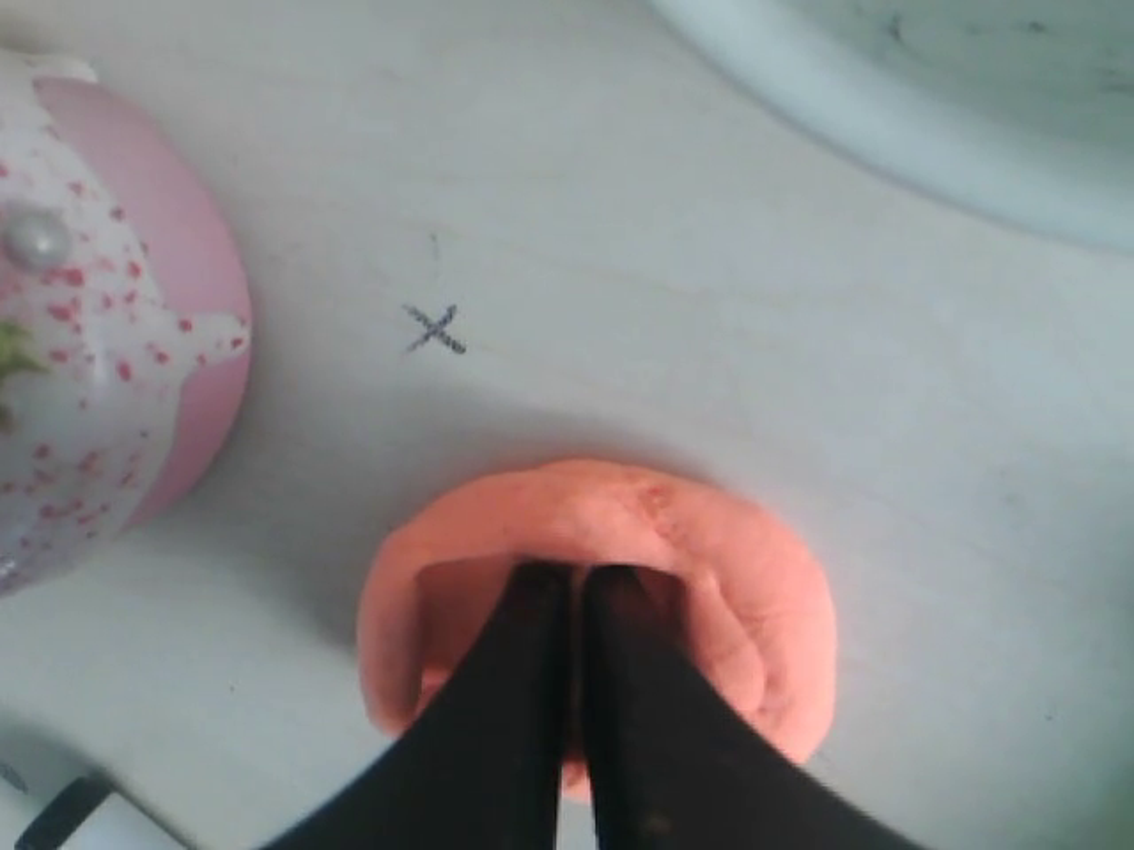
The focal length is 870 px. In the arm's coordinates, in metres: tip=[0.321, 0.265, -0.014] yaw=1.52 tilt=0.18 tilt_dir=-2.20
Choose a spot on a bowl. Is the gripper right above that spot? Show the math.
Bowl: pixel (1040, 80)
Spot straight below the gripper: (580, 615)
Gap right in the image: about 0.048 m
Gap up in the image: about 0.073 m
Image right, in the arm's axes = (cos(yaw), sin(yaw)) = (cos(1.52), sin(1.52)) = (0.051, 0.999)
Image up, in the arm's axes = (-sin(yaw), cos(yaw)) = (-0.999, 0.051)
Move = gap right * image right + gap up * image up = 0.048 * (0.051, 0.999) + 0.073 * (-0.999, 0.051) = (-0.070, 0.052) m
Target = tip + move = (0.321, 0.265) + (-0.070, 0.052) = (0.251, 0.317) m
Distance to move = sqrt((-0.070)^2 + 0.052^2) = 0.087 m
Lined up (within 0.02 m)? 0.087 >= 0.02, so no
